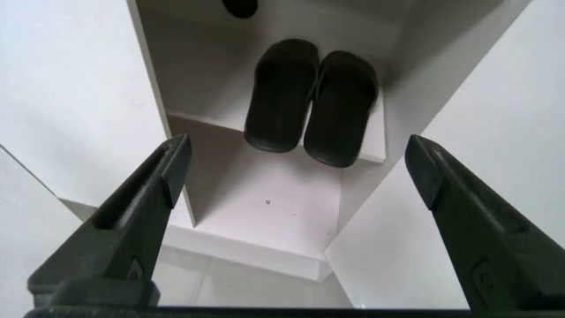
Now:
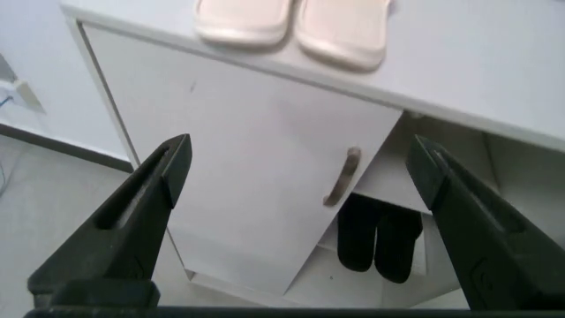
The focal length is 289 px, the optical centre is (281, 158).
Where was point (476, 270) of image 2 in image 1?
on the gripper
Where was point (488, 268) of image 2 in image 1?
on the gripper
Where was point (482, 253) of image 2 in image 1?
on the gripper
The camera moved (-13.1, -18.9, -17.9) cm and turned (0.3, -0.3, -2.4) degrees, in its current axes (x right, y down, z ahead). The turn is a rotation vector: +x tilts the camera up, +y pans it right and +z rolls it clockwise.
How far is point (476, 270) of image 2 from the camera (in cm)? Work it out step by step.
Match in image 1: it moves with the camera, so can't triangulate
Depth by eye: about 8.2 cm
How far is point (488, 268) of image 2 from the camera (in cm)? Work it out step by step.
Match in image 1: it moves with the camera, so can't triangulate
Depth by eye: about 7.6 cm
